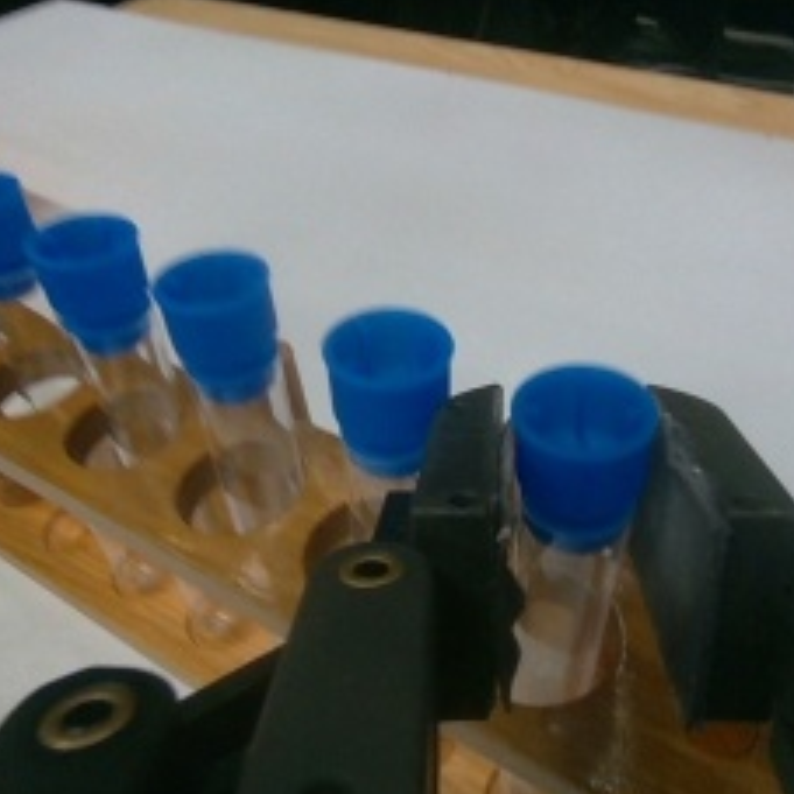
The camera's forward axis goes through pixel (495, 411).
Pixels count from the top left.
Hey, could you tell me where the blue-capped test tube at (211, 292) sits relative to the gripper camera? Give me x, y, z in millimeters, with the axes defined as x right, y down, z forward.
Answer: (-42, -18, 112)
